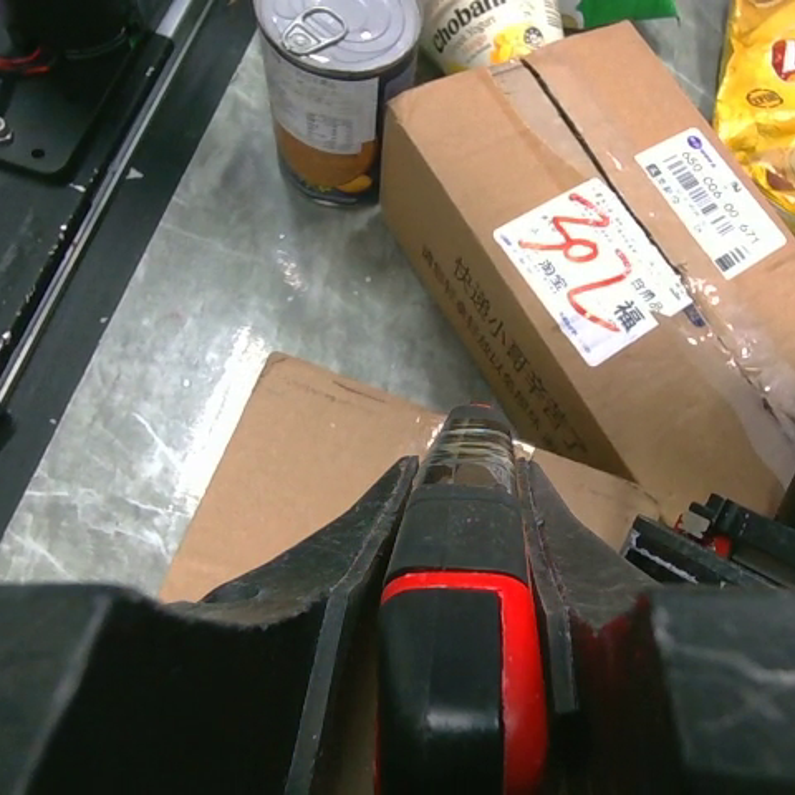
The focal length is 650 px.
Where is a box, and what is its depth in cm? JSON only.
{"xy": [660, 338], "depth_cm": 28.8}
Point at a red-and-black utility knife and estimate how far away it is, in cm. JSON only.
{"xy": [461, 671], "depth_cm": 7.3}
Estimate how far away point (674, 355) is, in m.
0.286
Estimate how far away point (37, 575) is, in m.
0.293
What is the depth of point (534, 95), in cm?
31.3
